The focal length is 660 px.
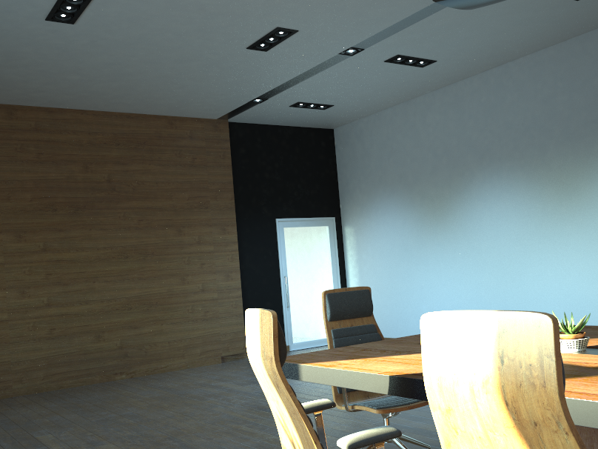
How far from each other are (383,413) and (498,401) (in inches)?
93.1

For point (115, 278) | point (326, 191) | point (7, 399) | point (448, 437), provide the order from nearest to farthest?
1. point (448, 437)
2. point (7, 399)
3. point (115, 278)
4. point (326, 191)

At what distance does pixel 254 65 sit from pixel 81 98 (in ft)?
7.94

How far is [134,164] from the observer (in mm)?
9362

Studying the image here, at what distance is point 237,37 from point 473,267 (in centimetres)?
450

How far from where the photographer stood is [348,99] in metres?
9.66

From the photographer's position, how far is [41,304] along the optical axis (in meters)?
8.45

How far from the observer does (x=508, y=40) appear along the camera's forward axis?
762 centimetres

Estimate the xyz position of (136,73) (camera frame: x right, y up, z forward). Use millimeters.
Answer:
(-1892, 1751, 7714)

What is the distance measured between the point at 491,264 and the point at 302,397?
3.58 metres

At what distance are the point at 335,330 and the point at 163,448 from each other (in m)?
1.76

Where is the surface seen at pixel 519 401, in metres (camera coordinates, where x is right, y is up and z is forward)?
(0.49, -0.39, 1.43)

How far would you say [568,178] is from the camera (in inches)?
307

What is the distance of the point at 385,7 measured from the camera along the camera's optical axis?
6357mm

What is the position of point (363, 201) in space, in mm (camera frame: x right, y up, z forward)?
(1066, 373, 10942)

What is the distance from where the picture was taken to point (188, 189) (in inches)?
385

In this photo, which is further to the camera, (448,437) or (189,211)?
(189,211)

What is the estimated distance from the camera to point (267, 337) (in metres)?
2.35

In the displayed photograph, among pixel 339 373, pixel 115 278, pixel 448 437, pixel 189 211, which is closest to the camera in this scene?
pixel 448 437

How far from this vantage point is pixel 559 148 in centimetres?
788

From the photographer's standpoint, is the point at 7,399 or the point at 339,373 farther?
the point at 7,399

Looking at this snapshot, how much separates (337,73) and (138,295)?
4067 mm

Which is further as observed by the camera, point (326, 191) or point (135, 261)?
point (326, 191)
